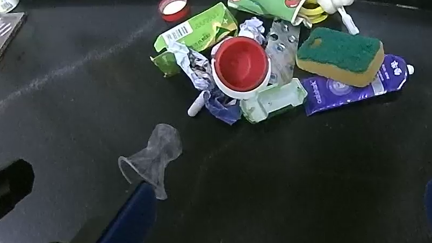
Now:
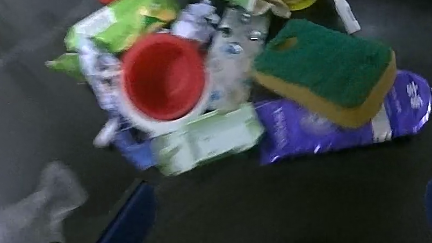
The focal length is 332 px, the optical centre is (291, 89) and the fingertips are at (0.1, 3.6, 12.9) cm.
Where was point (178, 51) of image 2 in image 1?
[251, 47]
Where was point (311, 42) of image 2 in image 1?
[331, 40]
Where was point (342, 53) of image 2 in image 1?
[351, 45]
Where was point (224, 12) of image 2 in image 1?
[271, 24]
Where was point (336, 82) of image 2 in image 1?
[350, 60]
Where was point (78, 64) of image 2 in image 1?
[175, 59]
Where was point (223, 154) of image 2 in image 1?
[283, 109]
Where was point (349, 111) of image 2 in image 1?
[359, 75]
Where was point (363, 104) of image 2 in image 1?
[366, 71]
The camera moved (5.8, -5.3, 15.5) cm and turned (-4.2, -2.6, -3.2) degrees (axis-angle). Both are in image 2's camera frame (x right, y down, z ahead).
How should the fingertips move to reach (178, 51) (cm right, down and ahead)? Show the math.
Same point in image 1: (251, 47)
Lens distortion: small
Corrected for the turn = (251, 47) rotated by (4.2, 2.6, 3.2) degrees = (269, 20)
Disparity in x = 269 - 178 = 91 px
Pixels from centre = 269 - 291 = -22 px
Depth = (focal length * move right - pixels from centre * move ahead) / disparity = (332 * 5.8 - (-22) * 15.5) / 91 = (1925.6 - (-341)) / 91 = 2266.6 / 91 = 24.9 cm
Right of the camera ~ -8.9 cm
Down from the camera ~ -3.0 cm
Offset = (right, down, depth) - fingertips = (-8.9, -3.0, 24.9) - (0.1, 3.6, 12.9) = (-9.0, -6.6, 12.0) cm
Between the fingers? no
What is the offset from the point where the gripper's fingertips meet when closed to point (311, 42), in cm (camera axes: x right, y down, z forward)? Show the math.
Same point in image 1: (331, 40)
Lens distortion: small
Corrected for the turn = (331, 40) rotated by (4.2, 2.6, 3.2) degrees = (350, 17)
Disparity in x = 350 - 311 = 39 px
Pixels from centre = 350 - 291 = 59 px
Depth = (focal length * move right - pixels from centre * move ahead) / disparity = (332 * 5.8 - 59 * 15.5) / 39 = (1925.6 - 914.5) / 39 = 1011.1 / 39 = 25.9 cm
Right of the camera = (x - centre x) * depth / focal length = (311 - 291) * 25.9 / 332 = 1.6 cm
Down from the camera = (y - centre y) * depth / focal length = (42 - 89) * 25.9 / 332 = -3.7 cm
Offset = (right, down, depth) - fingertips = (1.6, -3.7, 25.9) - (0.1, 3.6, 12.9) = (1.5, -7.3, 13.0) cm
Between the fingers? no
